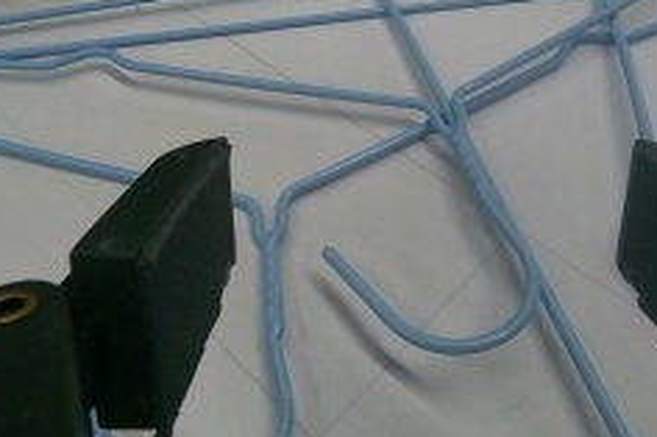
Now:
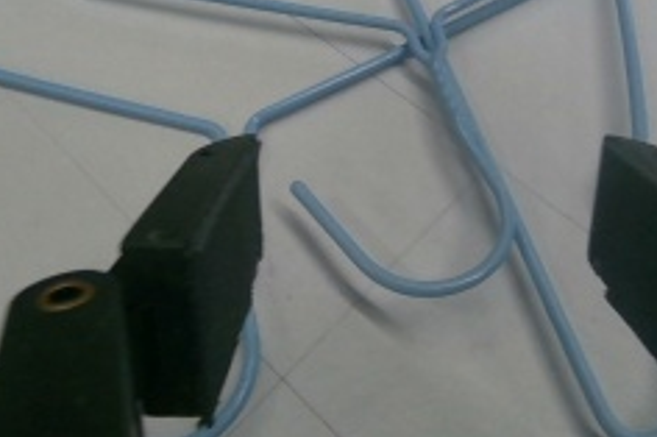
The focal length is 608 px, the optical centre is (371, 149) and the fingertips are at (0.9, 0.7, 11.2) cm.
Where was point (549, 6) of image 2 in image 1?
[563, 84]
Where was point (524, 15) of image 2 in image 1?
[539, 92]
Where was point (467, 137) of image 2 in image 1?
[490, 203]
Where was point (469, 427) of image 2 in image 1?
out of view
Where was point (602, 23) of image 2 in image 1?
[614, 97]
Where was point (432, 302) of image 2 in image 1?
[461, 362]
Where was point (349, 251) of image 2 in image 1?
[379, 311]
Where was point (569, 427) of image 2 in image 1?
out of view
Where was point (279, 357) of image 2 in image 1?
[312, 421]
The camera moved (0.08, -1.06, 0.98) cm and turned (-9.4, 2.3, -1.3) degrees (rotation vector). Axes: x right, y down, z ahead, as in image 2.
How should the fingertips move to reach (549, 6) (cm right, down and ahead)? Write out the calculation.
In image 1: (563, 84)
Lens distortion: small
Without the rotation = (563, 84) rotated by (9.4, -2.3, 1.3) degrees = (545, -14)
Shift in y = -14 - 6 = -20 px
Pixels from centre = -14 - 149 = -163 px
Depth = (focal length * move down - pixels from centre * move ahead) / shift = (608 * (-1.06) - (-163) * 0.98) / (-20) = (-644.48 - (-159.74)) / (-20) = -484.74 / (-20) = 24.2 cm
Right of the camera = (x - centre x) * depth / focal length = (549 - 371) * 24.2 / 608 = 7.1 cm
Down from the camera = (y - centre y) * depth / focal length = (6 - 149) * 24.2 / 608 = -5.7 cm
Offset = (right, down, depth) - fingertips = (7.1, -5.7, 24.2) - (0.9, 0.7, 11.2) = (6.2, -6.4, 13.0) cm
Between the fingers? no
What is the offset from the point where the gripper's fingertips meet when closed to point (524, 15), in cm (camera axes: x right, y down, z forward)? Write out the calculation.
In image 1: (539, 92)
Lens distortion: small
Without the rotation = (539, 92) rotated by (9.4, -2.3, 1.3) degrees = (520, -6)
Shift in y = -6 - 15 = -21 px
Pixels from centre = -6 - 149 = -155 px
Depth = (focal length * move down - pixels from centre * move ahead) / shift = (608 * (-1.06) - (-155) * 0.98) / (-21) = (-644.48 - (-151.9)) / (-21) = -492.58 / (-21) = 23.5 cm
Right of the camera = (x - centre x) * depth / focal length = (524 - 371) * 23.5 / 608 = 5.9 cm
Down from the camera = (y - centre y) * depth / focal length = (15 - 149) * 23.5 / 608 = -5.2 cm
Offset = (right, down, depth) - fingertips = (5.9, -5.2, 23.5) - (0.9, 0.7, 11.2) = (5.0, -5.9, 12.3) cm
Between the fingers? no
